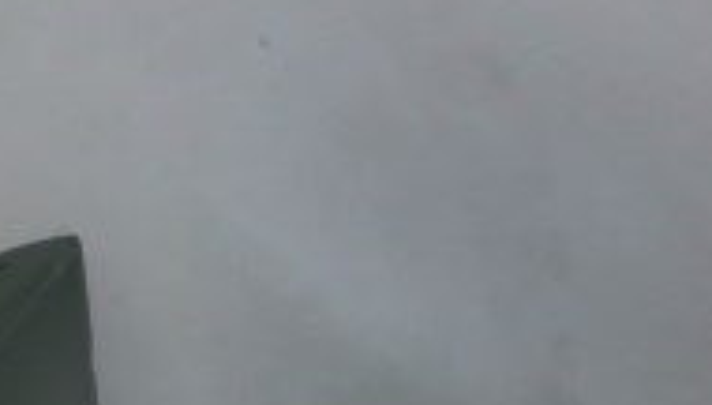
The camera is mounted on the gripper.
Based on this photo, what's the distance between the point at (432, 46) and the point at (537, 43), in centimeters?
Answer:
2.2 cm
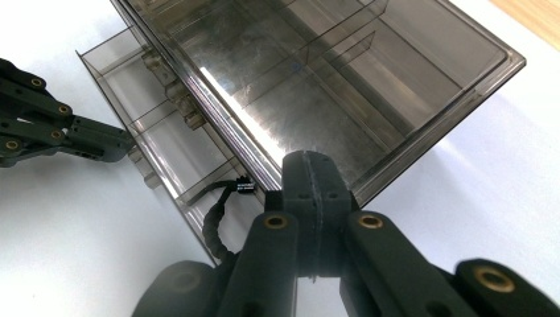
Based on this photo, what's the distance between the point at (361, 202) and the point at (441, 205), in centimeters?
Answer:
13.2 cm
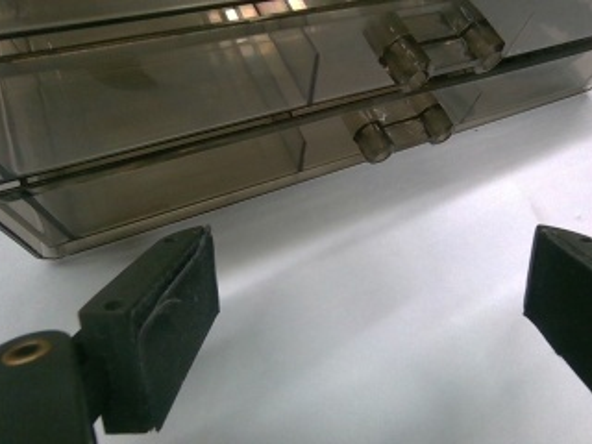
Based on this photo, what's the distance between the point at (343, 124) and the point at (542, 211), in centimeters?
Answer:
9.0 cm
